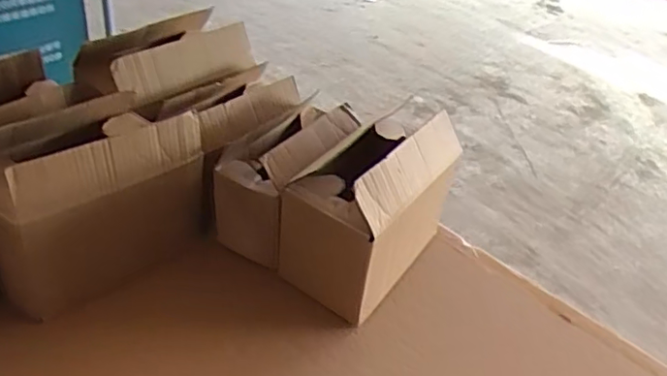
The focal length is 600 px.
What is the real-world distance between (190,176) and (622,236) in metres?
1.926

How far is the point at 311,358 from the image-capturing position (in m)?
0.723

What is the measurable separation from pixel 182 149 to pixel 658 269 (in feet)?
6.371

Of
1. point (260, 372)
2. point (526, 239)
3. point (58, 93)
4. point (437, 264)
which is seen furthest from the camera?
point (526, 239)

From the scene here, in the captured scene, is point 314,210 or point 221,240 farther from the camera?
point 221,240

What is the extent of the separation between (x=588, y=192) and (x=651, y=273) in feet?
1.331

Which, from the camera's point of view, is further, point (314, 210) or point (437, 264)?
point (437, 264)

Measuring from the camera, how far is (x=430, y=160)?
75.0 centimetres

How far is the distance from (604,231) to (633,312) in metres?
0.464

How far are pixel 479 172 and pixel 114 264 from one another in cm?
185.8

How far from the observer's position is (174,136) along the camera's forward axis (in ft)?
2.332

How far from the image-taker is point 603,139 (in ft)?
8.802

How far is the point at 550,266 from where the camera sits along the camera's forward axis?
2.046m

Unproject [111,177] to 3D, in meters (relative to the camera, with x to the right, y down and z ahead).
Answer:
(-0.253, -0.012, 0.684)

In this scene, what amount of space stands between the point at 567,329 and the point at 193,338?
0.483 meters

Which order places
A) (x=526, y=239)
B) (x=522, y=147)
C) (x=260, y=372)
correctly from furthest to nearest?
(x=522, y=147)
(x=526, y=239)
(x=260, y=372)

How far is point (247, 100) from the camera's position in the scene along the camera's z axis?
33.14 inches

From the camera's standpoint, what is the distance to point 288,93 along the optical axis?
88.6 centimetres

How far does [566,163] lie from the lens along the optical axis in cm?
246.1

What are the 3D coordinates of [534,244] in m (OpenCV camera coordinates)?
(0.721, 0.203, 2.148)

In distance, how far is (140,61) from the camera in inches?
32.25

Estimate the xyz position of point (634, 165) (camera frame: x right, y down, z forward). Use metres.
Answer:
(1.295, -0.098, 2.579)
